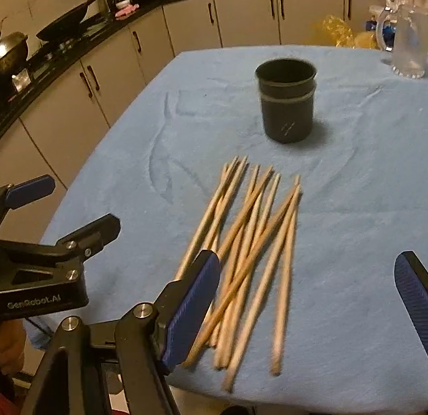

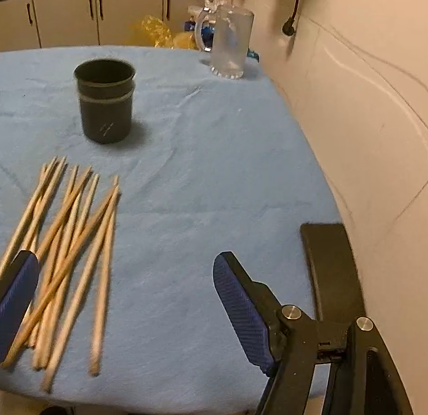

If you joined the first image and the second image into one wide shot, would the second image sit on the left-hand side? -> no
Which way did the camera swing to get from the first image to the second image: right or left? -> right
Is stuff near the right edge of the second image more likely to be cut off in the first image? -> yes
